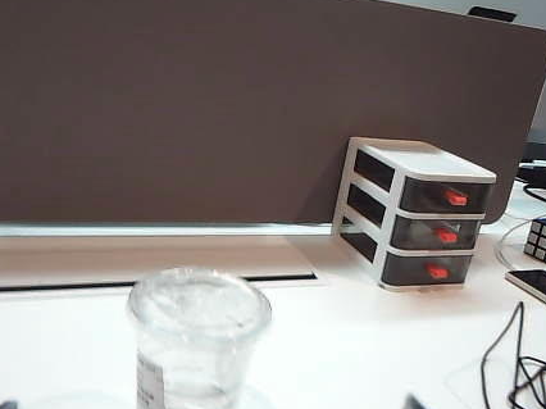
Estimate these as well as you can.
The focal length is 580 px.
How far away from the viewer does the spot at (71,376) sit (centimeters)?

48.6

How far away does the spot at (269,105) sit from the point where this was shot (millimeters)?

759

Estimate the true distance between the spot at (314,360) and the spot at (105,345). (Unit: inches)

7.7

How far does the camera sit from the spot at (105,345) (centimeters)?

53.3

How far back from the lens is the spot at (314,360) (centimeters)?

56.4

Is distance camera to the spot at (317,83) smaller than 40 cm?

no

